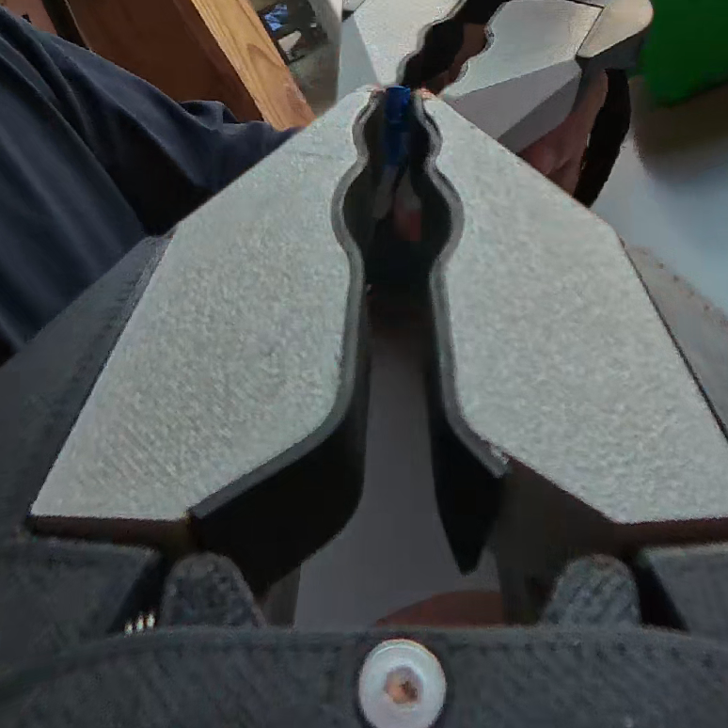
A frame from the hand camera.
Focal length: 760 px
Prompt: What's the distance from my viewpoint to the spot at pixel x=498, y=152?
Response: 4.3 inches

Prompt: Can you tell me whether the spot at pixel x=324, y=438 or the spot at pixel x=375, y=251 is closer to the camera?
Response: the spot at pixel x=324, y=438

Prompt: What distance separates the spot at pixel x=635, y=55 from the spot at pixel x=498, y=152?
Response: 4.4 inches

